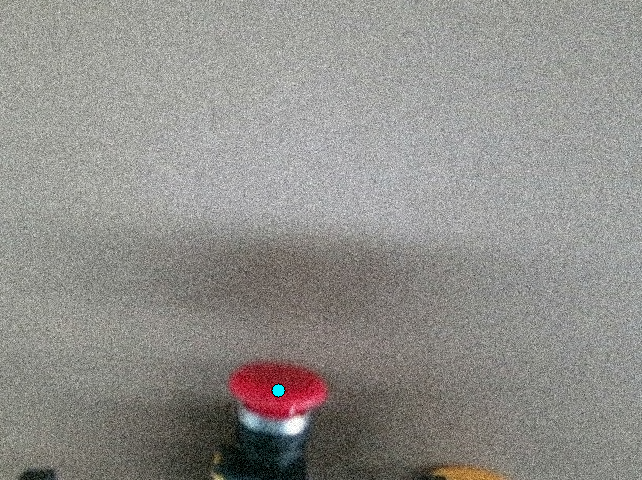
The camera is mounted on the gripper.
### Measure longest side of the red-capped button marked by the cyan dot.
about 35 millimeters

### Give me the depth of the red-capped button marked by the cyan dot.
about 216 millimeters

